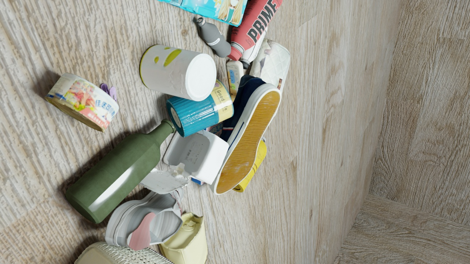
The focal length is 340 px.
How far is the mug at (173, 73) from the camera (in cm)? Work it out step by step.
Edges: (139, 64), (215, 80)
Physical span across the view: about 13.4 cm
Span in the image = sqrt((215 - 139)^2 + (80 - 64)^2) = 78 px
Depth = focal length * physical span / span in the image = 340 * 13.4 / 78 = 58.4 cm
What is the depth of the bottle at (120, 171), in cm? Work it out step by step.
Edges: (78, 212), (169, 120)
Physical span across the view: about 21.7 cm
Span in the image = sqrt((169 - 78)^2 + (212 - 120)^2) = 129 px
Depth = focal length * physical span / span in the image = 340 * 21.7 / 129 = 57.2 cm
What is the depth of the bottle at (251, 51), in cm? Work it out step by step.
Edges: (267, 28), (242, 63)
Physical span across the view: about 10.2 cm
Span in the image = sqrt((267 - 242)^2 + (63 - 28)^2) = 43 px
Depth = focal length * physical span / span in the image = 340 * 10.2 / 43 = 80.7 cm
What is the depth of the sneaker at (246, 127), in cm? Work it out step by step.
Edges: (261, 78), (215, 194)
Physical span across the view: about 27.9 cm
Span in the image = sqrt((261 - 215)^2 + (194 - 78)^2) = 125 px
Depth = focal length * physical span / span in the image = 340 * 27.9 / 125 = 75.9 cm
